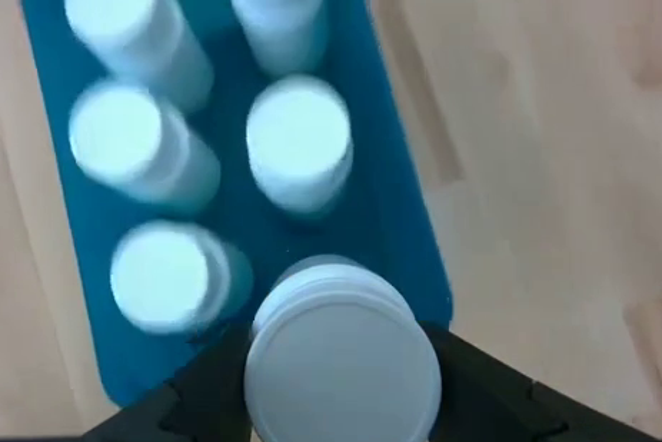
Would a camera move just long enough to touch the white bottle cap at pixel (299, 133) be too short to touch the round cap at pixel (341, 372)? No.
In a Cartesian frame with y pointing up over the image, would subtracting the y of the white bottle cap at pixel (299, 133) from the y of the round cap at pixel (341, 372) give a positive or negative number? Negative.
